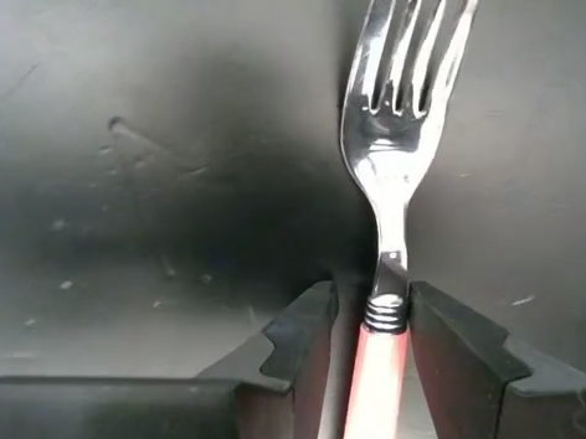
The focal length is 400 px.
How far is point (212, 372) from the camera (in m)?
0.06
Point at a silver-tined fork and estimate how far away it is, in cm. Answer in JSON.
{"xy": [391, 124], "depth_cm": 8.2}
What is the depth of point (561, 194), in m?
0.10
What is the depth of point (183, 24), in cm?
7.1
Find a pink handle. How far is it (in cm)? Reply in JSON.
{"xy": [380, 361], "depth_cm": 9.4}
